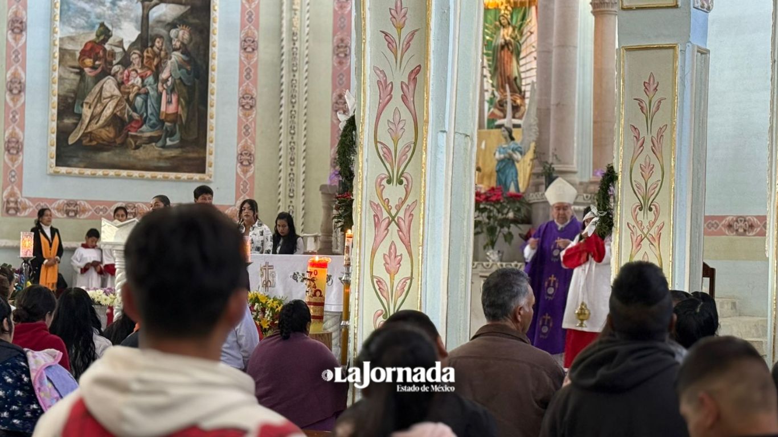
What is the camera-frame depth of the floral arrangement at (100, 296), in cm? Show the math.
Opposite edges: (86, 290), (119, 299)
Actual span across the line of sight ≈ 33.4 cm
Span in pixels = sqrt((119 - 86)^2 + (299 - 290)^2) = 34 px
Focal length ≈ 1080 px
Distance from the camera = focal length * actual span / span in pixels = 1080 * 33.4 / 34 = 1060.9 cm
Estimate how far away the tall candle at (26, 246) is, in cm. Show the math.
Opposite edges: (26, 231), (26, 258)
Actual span across the line of sight ≈ 24.7 cm
Span in pixels = 258 - 231 = 27 px
Distance from the camera = focal length * actual span / span in pixels = 1080 * 24.7 / 27 = 988.0 cm
